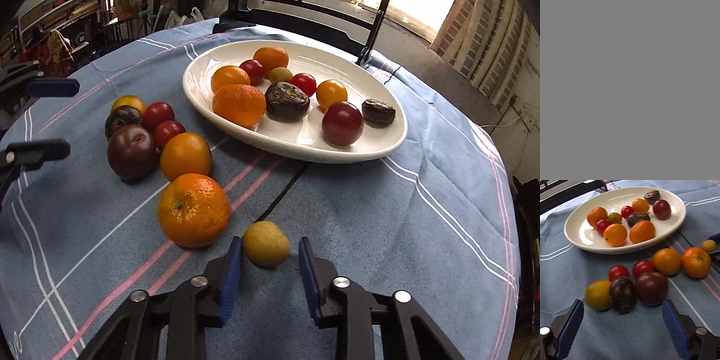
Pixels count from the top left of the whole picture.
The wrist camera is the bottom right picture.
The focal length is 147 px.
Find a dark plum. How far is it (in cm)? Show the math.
Location: (651, 288)
Endpoints: (651, 271), (651, 306)
Apparent size = 306 - 271 = 35 px
Actual size ≈ 4.1 cm
Distance from the camera = focal length · actual size / apparent size = 147 · 4.1 / 35 = 17.2 cm
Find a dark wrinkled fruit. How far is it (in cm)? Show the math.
Location: (623, 291)
Endpoints: (621, 276), (624, 313)
Apparent size = √((624 - 621)² + (313 - 276)²) = 37 px
Actual size ≈ 4.4 cm
Distance from the camera = focal length · actual size / apparent size = 147 · 4.4 / 37 = 17.5 cm
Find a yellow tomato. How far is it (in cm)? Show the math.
Location: (598, 295)
Endpoints: (596, 310), (598, 280)
Apparent size = √((598 - 596)² + (310 - 280)²) = 30 px
Actual size ≈ 3.7 cm
Distance from the camera = focal length · actual size / apparent size = 147 · 3.7 / 30 = 18.1 cm
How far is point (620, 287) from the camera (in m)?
0.161
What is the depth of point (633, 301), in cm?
16.5
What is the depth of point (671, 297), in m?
0.178
